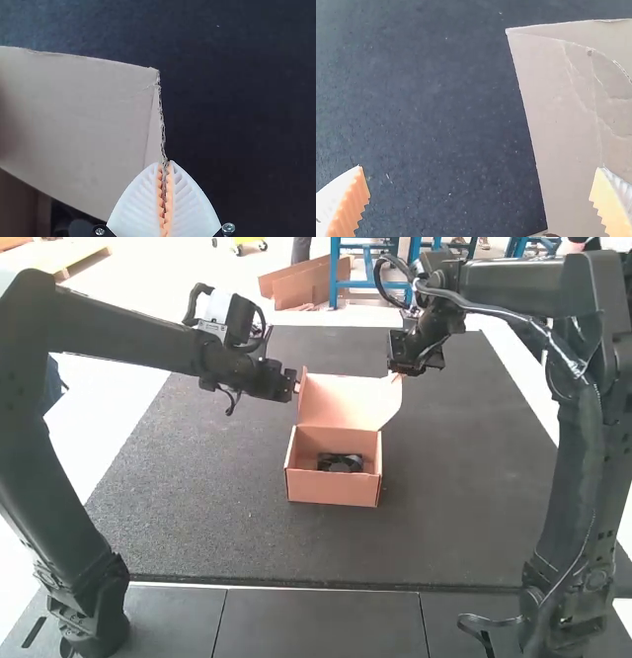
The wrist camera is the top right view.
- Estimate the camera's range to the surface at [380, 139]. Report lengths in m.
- About 0.287 meters.
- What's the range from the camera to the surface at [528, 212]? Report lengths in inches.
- About 10.3 inches.
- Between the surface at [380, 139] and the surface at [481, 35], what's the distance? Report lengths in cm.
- About 17.4 centimeters.
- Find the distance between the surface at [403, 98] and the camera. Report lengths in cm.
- About 30.9 centimeters.
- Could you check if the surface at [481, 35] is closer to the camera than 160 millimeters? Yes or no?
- No.
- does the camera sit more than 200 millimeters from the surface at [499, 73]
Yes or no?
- Yes.
